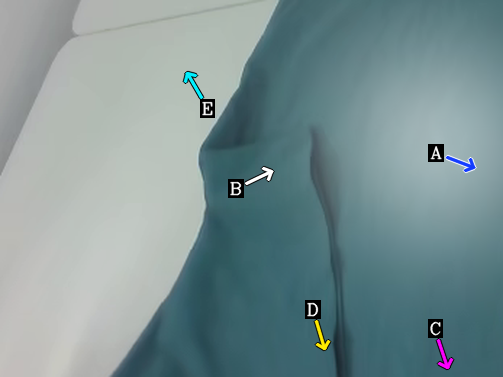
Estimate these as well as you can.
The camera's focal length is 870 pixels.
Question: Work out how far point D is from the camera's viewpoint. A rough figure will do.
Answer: Close to 44 cm.

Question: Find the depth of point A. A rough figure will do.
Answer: The camera is 42 cm from point A.

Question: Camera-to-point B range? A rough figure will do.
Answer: 52 cm, roughly.

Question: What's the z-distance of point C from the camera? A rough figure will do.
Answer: 39 cm or so.

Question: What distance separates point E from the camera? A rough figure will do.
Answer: Approximately 67 cm.

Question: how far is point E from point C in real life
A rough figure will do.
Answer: I get 36 cm.

